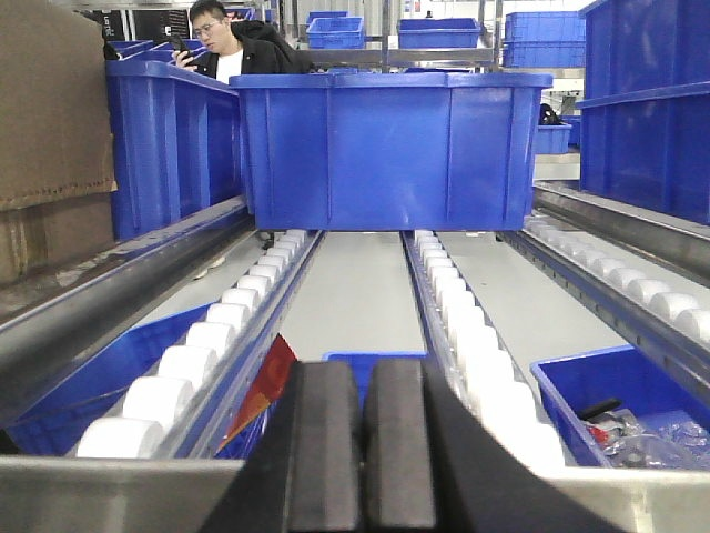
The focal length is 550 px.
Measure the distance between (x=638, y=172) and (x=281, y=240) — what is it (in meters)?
0.518

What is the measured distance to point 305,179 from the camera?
63.1 centimetres

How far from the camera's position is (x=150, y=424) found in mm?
224

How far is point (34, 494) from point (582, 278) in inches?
17.24

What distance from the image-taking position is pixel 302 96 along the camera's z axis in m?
0.606

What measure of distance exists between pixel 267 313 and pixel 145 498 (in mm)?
250

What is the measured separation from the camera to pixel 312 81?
58.6 centimetres

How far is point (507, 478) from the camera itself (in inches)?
2.90

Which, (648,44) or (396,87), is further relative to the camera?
(648,44)

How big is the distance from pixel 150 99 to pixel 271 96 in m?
0.146

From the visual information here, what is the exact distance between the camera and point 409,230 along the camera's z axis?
63.9cm

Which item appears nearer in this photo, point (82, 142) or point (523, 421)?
point (523, 421)

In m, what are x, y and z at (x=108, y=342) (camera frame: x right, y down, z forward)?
(-0.167, 0.064, 0.376)

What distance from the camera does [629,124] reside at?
2.601ft

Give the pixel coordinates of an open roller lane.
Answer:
(355,301)

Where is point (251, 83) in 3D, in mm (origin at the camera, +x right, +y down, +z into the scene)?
(-112, -180, 601)

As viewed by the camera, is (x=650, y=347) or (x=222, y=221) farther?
(x=222, y=221)

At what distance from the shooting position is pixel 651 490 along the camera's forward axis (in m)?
0.145
